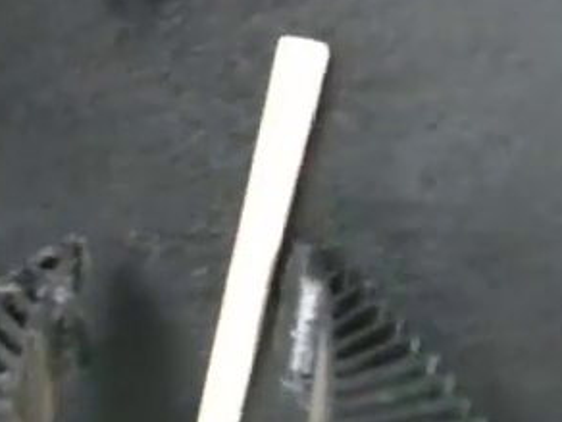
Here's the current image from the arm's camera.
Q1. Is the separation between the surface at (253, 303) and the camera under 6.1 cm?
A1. No

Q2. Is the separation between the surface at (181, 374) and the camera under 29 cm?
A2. Yes

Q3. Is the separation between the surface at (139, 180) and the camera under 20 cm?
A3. Yes

